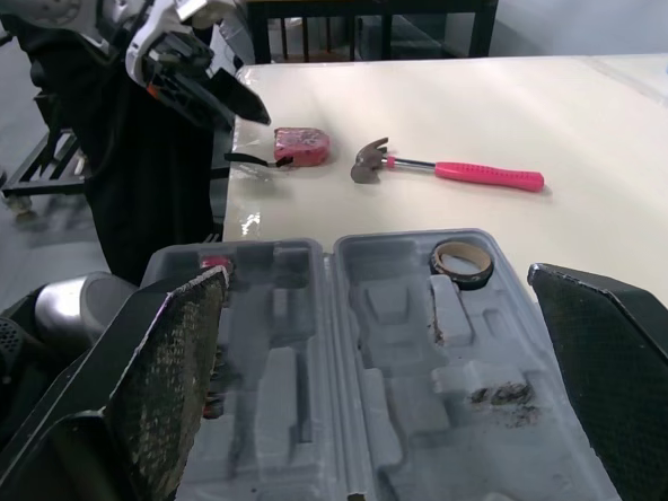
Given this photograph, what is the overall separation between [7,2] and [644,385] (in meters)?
0.48

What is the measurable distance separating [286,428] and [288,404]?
1.3 centimetres

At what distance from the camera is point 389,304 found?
288 mm

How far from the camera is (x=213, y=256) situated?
31.3 centimetres

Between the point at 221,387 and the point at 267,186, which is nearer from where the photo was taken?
the point at 221,387

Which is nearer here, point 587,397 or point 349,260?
point 587,397

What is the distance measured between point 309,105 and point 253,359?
41.1 centimetres

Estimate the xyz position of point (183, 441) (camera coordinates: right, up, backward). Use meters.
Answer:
(-0.025, -0.032, -0.073)

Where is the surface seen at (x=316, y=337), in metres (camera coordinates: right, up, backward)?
(-0.010, -0.051, -0.259)

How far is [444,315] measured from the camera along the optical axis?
27.5cm

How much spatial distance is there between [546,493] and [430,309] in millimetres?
119

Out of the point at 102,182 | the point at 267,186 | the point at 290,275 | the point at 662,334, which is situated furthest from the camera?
the point at 102,182

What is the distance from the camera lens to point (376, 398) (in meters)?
0.23

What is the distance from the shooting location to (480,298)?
289 mm

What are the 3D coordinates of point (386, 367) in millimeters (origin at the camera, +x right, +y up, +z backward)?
(30, -66, -250)

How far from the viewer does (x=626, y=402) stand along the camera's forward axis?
0.07 meters

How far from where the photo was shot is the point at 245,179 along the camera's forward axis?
17.05 inches

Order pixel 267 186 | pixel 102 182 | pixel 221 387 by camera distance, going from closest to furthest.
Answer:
pixel 221 387 < pixel 267 186 < pixel 102 182

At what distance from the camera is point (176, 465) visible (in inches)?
2.79

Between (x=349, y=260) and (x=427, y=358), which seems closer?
(x=427, y=358)

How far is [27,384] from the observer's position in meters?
0.31

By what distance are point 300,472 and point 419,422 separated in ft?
0.21
